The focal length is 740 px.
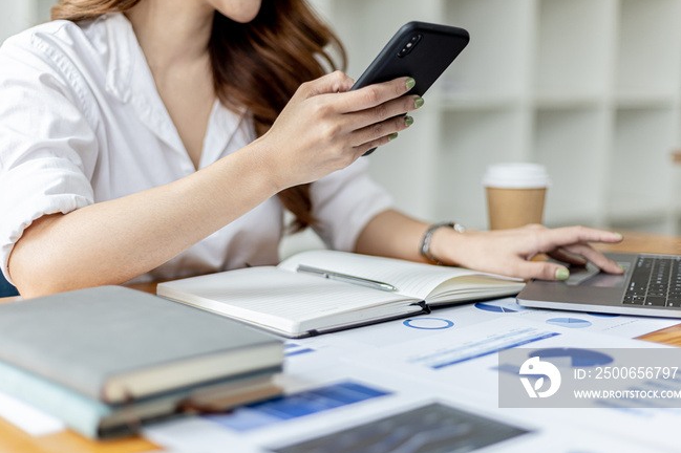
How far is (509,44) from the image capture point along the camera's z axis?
258 cm

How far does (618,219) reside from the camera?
10.00ft

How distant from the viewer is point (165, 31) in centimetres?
121

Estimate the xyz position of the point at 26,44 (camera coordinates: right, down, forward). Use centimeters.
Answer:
(-44, -25, 103)

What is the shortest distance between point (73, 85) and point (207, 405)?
69 centimetres

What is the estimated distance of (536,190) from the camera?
1.17m

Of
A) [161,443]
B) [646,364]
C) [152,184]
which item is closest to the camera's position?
[161,443]

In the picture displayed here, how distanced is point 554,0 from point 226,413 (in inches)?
110

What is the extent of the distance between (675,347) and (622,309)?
0.13 meters

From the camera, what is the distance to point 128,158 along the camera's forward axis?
113 cm

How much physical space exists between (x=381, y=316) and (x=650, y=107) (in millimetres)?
2875

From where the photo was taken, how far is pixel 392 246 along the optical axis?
1235 millimetres

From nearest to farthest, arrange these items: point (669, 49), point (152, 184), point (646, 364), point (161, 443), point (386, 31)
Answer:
point (161, 443), point (646, 364), point (152, 184), point (386, 31), point (669, 49)

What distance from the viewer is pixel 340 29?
2.40m

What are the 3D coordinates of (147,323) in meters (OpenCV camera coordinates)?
(-0.15, 0.07, 0.56)

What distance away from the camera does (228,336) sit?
54cm

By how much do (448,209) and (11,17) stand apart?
161 centimetres

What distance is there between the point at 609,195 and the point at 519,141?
0.94 metres

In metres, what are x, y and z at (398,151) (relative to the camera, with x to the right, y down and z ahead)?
(0.19, -0.25, 2.46)

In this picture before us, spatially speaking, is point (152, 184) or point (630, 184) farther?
point (630, 184)

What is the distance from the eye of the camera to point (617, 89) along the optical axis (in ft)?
10.6

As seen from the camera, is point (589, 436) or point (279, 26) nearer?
point (589, 436)

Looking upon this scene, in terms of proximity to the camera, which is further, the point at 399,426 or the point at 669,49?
the point at 669,49
